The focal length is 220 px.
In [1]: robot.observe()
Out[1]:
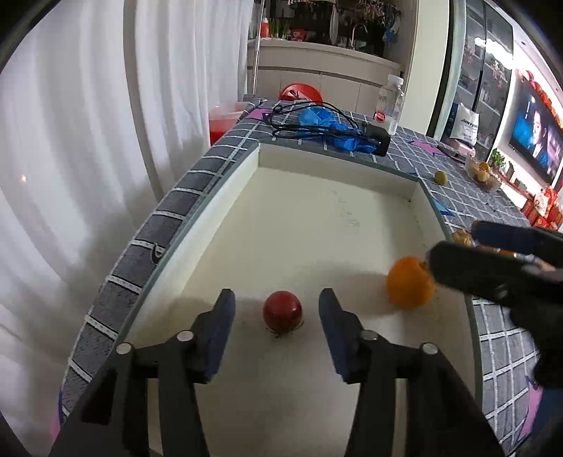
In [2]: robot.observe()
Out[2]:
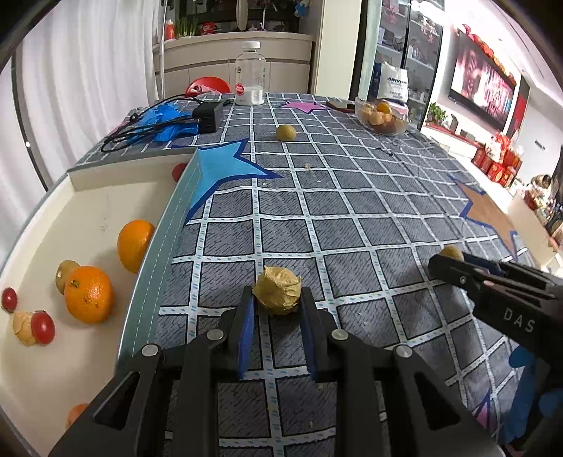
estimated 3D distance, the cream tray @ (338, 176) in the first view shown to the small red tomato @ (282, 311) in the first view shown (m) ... 0.19
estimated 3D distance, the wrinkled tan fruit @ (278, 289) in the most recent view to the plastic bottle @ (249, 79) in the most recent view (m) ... 0.47
